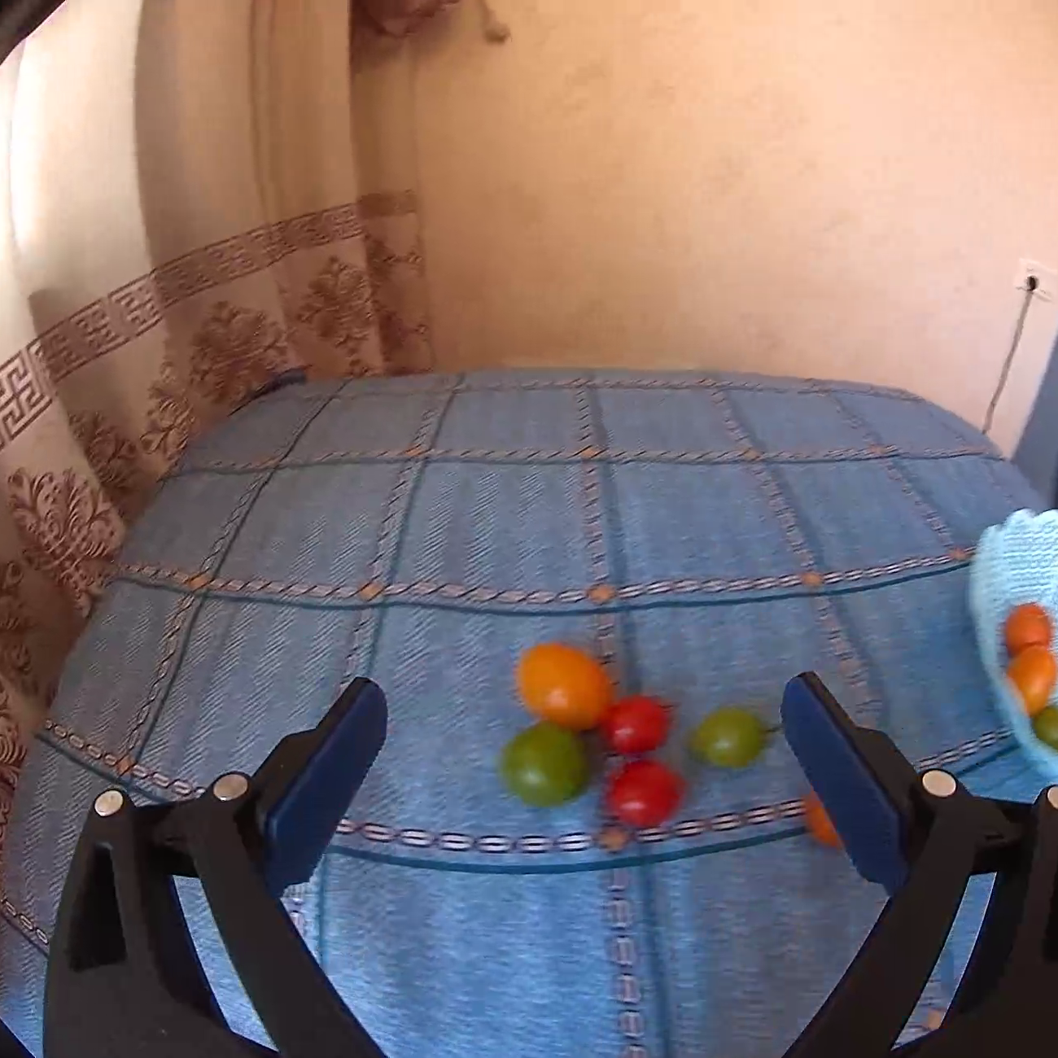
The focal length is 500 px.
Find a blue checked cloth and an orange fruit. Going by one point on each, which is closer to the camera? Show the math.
Blue checked cloth: pixel (727, 534), depth: about 30.2 cm
Orange fruit: pixel (564, 684), depth: about 19.8 cm
Comparison: 19.8 < 30.2
Answer: orange fruit
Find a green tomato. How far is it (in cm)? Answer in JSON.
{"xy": [546, 766], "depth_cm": 17.3}
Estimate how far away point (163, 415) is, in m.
0.324
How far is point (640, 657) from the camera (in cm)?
24.0
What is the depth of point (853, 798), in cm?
6.9
